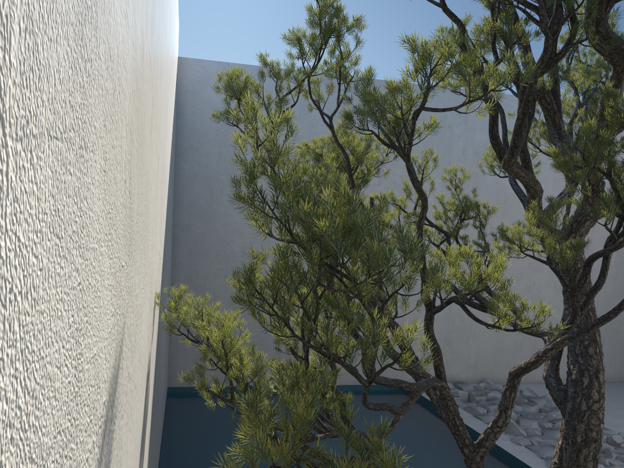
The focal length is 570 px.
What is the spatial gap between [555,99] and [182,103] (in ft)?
10.9

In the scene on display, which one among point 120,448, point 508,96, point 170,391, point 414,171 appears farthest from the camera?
point 508,96

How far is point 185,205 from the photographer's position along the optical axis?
4.77 m

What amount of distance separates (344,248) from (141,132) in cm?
60

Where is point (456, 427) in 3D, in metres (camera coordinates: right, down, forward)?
(0.54, 0.73, 2.08)

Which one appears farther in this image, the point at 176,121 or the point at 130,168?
the point at 176,121

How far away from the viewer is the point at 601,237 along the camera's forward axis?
18.6 ft

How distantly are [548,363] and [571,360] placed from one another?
0.10 metres

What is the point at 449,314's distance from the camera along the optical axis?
5.29m

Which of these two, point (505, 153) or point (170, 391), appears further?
point (170, 391)

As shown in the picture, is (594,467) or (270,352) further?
(270,352)

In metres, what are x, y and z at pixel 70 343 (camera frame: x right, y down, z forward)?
(-0.23, 0.11, 0.54)

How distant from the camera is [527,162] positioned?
2101 millimetres

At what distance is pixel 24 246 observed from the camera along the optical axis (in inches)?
15.0

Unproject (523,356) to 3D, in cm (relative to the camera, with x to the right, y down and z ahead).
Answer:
(207, 119, 546)

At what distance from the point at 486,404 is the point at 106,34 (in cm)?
439

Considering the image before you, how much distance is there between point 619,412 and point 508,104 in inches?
114

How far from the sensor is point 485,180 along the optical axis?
5.38 metres

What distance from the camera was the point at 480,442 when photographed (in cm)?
210

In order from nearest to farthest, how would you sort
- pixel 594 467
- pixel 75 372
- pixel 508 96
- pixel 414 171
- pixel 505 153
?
pixel 75 372 < pixel 414 171 < pixel 505 153 < pixel 594 467 < pixel 508 96

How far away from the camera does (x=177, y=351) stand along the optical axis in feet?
15.6

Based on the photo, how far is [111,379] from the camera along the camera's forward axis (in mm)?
869

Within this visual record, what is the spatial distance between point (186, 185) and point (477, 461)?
11.2ft
